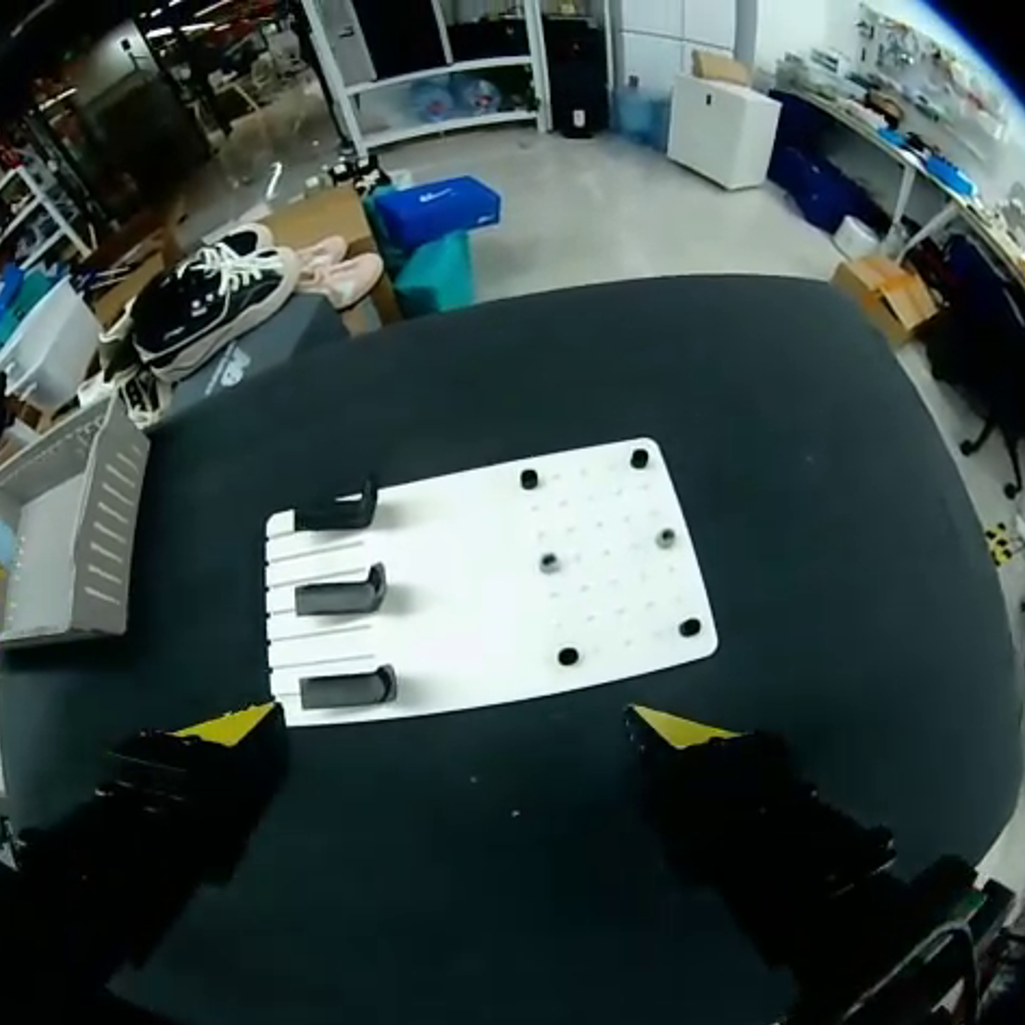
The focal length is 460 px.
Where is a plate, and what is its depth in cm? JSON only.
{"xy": [490, 573], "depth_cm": 29.3}
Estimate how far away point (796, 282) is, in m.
0.35
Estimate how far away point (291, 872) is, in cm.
25.0
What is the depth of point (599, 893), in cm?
21.8
